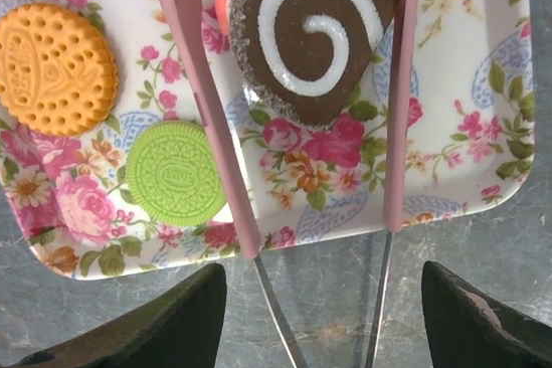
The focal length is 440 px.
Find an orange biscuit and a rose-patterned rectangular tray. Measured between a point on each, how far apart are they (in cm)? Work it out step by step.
Orange biscuit: at (49, 57), depth ≈ 16.1 cm
Rose-patterned rectangular tray: at (313, 172), depth ≈ 18.6 cm
Gap in the image plane ≈ 10.6 cm
Depth gap = 18.6 - 16.1 = 2.5 cm
Total distance = √(gap in the image plane² + depth gap²) = √(10.6² + 2.5²) = 10.9 cm
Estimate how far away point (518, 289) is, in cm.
20.6
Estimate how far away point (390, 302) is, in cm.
20.9
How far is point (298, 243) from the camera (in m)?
0.181
